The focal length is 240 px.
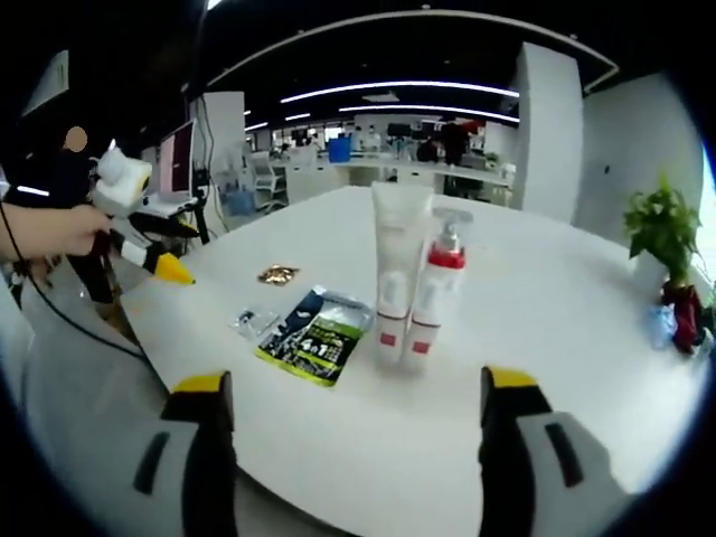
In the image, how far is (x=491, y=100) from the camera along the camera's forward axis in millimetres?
3570

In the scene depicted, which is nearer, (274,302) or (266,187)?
(274,302)

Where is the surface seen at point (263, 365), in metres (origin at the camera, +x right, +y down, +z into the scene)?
(-0.111, 0.118, 0.248)

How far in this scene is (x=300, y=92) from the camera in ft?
13.13

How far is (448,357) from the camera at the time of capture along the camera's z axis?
0.25m

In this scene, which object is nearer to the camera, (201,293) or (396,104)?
(201,293)

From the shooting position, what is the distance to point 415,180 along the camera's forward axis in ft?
7.34

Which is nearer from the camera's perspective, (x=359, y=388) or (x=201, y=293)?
(x=359, y=388)

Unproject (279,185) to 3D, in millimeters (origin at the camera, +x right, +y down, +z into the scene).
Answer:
(-1166, -1244, 3281)

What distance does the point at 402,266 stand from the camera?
0.24m

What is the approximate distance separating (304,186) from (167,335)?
287.0cm

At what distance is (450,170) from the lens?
2.33 metres

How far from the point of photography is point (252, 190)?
336.8cm

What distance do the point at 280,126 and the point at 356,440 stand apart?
6144 millimetres

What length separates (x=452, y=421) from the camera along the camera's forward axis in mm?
179

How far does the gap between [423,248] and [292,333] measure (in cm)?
19.5

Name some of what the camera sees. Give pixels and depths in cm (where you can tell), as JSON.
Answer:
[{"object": "tube", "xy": [396, 269]}, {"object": "table", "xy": [537, 303], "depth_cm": 32.3}, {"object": "packet", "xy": [317, 336], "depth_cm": 28.9}, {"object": "red-collared pump bottle", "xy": [431, 290], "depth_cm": 18.7}]

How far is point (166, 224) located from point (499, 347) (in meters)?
0.49
